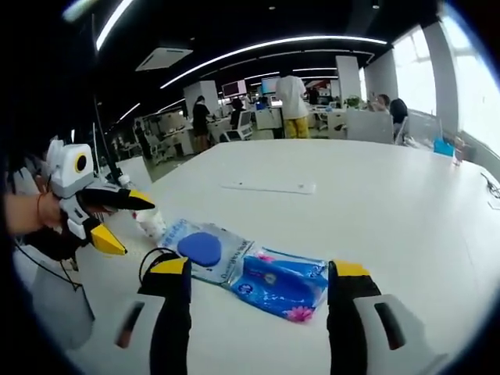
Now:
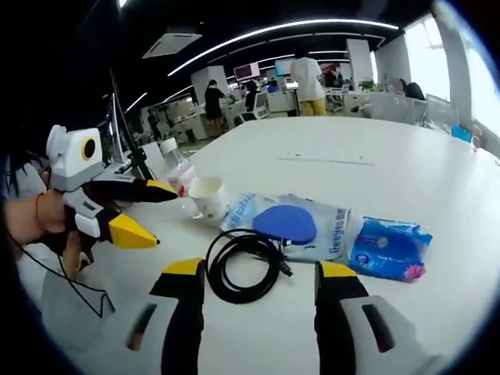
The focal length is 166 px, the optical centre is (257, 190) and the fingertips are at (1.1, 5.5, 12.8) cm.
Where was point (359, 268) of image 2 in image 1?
[241, 296]
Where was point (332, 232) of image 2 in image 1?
[229, 260]
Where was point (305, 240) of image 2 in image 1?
[208, 263]
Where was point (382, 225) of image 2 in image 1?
[266, 263]
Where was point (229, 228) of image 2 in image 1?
[162, 246]
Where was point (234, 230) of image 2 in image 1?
[164, 248]
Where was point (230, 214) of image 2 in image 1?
[165, 236]
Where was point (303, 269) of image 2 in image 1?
[203, 286]
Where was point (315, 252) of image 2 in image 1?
[211, 275]
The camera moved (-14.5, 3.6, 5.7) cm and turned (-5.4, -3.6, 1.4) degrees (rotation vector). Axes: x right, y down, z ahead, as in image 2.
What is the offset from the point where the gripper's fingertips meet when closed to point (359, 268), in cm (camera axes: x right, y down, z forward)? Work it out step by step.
In image 1: (241, 296)
Lens distortion: too large to triangulate
Depth ≈ 17.3 cm
Right of the camera ≈ 13.7 cm
Down from the camera ≈ 10.6 cm
From the fingertips = (right, down, depth) − fingertips = (13.7, 10.6, 17.3) − (1.1, 5.5, 12.8) = (12.6, 5.1, 4.5) cm
Would the fingertips close on that exact spot? no
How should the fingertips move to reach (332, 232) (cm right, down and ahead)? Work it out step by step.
In image 1: (229, 260)
Lens distortion: too large to triangulate
Depth ≈ 23.1 cm
Right of the camera ≈ 11.5 cm
Down from the camera ≈ 6.5 cm
From the fingertips = (right, down, depth) − fingertips = (11.5, 6.5, 23.1) − (1.1, 5.5, 12.8) = (10.4, 1.0, 10.3) cm
Would the fingertips close on that exact spot? no
